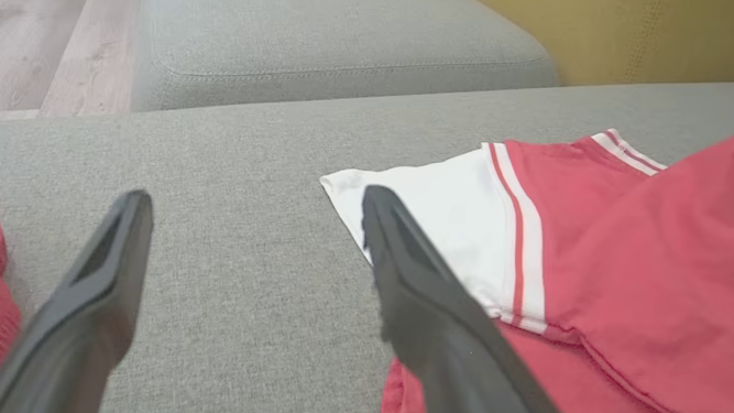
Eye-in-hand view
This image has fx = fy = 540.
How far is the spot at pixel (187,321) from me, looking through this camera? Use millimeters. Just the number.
253
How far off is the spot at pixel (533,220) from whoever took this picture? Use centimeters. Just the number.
32.9
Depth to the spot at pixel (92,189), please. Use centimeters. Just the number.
32.7
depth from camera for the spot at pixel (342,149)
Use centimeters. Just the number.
39.8
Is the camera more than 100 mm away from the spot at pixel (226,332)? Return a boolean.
true
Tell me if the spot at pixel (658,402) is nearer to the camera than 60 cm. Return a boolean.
true
